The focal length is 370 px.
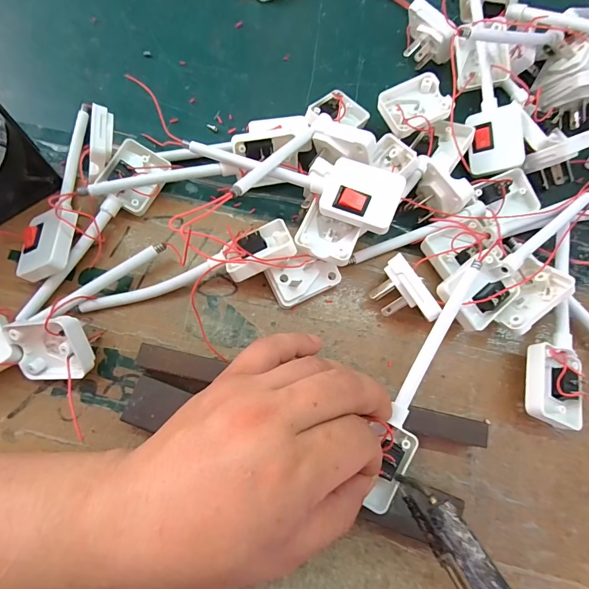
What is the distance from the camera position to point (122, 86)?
1.037ft

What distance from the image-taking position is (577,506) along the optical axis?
22.9 centimetres

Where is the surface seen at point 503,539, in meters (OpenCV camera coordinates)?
(0.128, 0.150, 0.221)

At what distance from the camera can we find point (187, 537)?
0.433 feet

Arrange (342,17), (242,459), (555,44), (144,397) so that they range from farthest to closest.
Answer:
(342,17) > (555,44) > (144,397) > (242,459)

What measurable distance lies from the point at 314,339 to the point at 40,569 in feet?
0.521

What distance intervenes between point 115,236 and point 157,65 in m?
0.169

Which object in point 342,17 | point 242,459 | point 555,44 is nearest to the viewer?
point 242,459

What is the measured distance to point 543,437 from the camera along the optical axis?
0.240 m

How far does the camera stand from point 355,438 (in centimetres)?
15.1

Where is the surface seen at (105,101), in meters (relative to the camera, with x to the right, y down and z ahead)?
(-0.160, -0.163, 0.310)

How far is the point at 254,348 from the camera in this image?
193mm

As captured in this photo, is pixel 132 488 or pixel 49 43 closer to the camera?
pixel 132 488

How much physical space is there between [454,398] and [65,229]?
28.0cm

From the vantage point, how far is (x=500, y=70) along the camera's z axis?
0.307 metres

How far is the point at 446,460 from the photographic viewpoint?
23.2cm

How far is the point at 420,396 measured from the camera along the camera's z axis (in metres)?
0.244

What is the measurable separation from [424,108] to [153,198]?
0.725 ft

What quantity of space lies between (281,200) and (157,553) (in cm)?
23.4

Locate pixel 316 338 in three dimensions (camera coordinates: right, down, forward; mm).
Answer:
(13, 27, 220)

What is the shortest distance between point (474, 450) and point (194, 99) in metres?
0.344

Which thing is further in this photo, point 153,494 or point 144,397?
point 144,397
